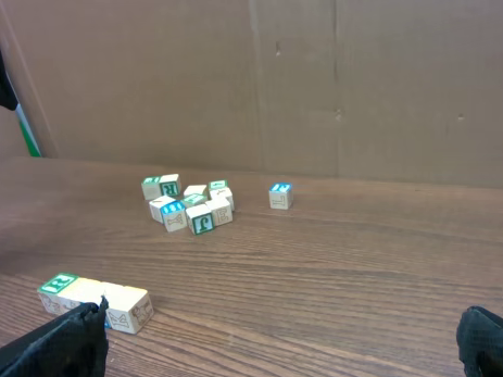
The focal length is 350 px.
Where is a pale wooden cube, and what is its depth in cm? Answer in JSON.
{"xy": [219, 205], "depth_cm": 51.2}
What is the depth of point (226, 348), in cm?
32.0
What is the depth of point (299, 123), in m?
0.629
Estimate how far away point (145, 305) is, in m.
0.358
